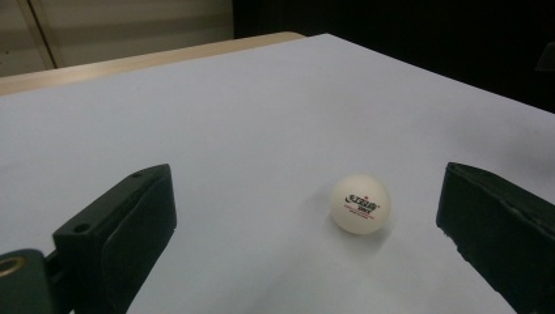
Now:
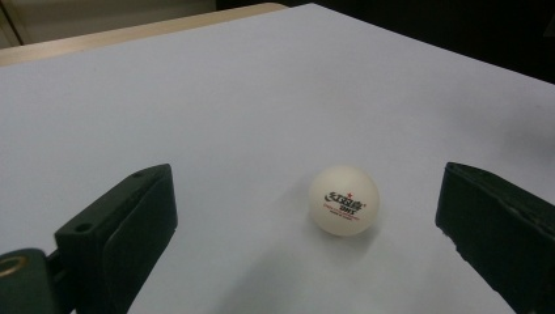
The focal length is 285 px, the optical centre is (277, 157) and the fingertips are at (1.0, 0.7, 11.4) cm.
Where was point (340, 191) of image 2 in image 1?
[358, 194]
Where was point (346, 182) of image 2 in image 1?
[363, 187]
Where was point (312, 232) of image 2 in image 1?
[332, 231]
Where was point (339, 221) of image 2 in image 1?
[357, 220]
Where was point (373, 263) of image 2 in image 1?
[386, 259]
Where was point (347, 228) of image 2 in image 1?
[364, 226]
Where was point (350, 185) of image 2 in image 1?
[366, 189]
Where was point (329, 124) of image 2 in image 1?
[344, 142]
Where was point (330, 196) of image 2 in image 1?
[350, 198]
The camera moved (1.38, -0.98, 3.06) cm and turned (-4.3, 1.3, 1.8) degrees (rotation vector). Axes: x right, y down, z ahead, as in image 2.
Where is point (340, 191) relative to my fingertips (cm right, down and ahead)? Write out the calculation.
In image 1: (358, 194)
Lens distortion: small
Corrected for the turn = (358, 194) rotated by (4.3, -1.3, -1.8) degrees = (351, 170)
Shift in y = 170 - 191 = -21 px
Pixels from centre = 170 - 157 = 13 px
Depth = (focal length · move down - pixels from centre · move ahead) / shift = (285 · (-0.98) - 13 · 3.06) / (-21) = (-279.3 - 39.78) / (-21) = -319.08 / (-21) = 15.2 cm
Right of the camera = (x - centre x) · depth / focal length = (340 - 277) · 15.2 / 285 = 3.4 cm
Down from the camera = (y - centre y) · depth / focal length = (191 - 157) · 15.2 / 285 = 1.8 cm
Offset = (right, down, depth) - fingertips = (3.4, 1.8, 15.2) - (1.0, 0.7, 11.4) = (2.4, 1.1, 3.8) cm
Between the fingers? no
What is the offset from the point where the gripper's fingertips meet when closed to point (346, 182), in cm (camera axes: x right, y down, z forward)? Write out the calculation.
In image 1: (363, 187)
Lens distortion: small
Corrected for the turn = (363, 187) rotated by (4.3, -1.3, -1.8) degrees = (356, 163)
Shift in y = 163 - 182 = -19 px
Pixels from centre = 163 - 157 = 6 px
Depth = (focal length · move down - pixels from centre · move ahead) / shift = (285 · (-0.98) - 6 · 3.06) / (-19) = (-279.3 - 18.36) / (-19) = -297.66 / (-19) = 15.7 cm
Right of the camera = (x - centre x) · depth / focal length = (346 - 277) · 15.7 / 285 = 3.8 cm
Down from the camera = (y - centre y) · depth / focal length = (182 - 157) · 15.7 / 285 = 1.4 cm
Offset = (right, down, depth) - fingertips = (3.8, 1.4, 15.7) - (1.0, 0.7, 11.4) = (2.8, 0.7, 4.3) cm
Between the fingers? no
